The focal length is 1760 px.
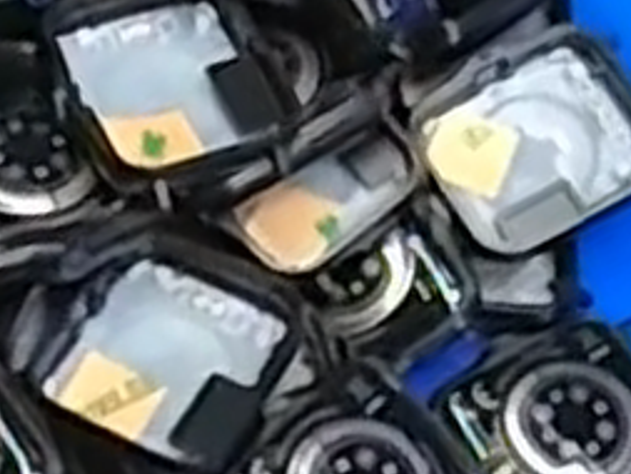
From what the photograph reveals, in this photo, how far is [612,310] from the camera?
337mm

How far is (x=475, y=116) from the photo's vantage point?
34.3cm

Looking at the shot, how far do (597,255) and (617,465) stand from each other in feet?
0.145

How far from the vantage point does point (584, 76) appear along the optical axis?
34.4cm

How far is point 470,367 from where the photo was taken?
326 millimetres

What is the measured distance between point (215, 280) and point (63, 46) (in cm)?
5.0

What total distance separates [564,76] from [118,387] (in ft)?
0.359

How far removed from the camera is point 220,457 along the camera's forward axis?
287mm

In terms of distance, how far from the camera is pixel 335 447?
0.290 metres

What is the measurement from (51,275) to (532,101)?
0.106 meters

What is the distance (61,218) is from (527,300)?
0.302ft

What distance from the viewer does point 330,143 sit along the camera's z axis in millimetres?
314

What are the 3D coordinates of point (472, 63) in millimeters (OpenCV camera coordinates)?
(30, -33, 341)

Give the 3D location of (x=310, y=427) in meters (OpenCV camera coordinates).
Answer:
(-0.001, 0.031, 0.292)

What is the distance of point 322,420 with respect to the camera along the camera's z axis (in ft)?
0.961

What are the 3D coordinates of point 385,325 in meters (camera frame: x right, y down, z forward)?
(0.013, 0.016, 0.321)

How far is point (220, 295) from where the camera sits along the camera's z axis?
12.29 inches
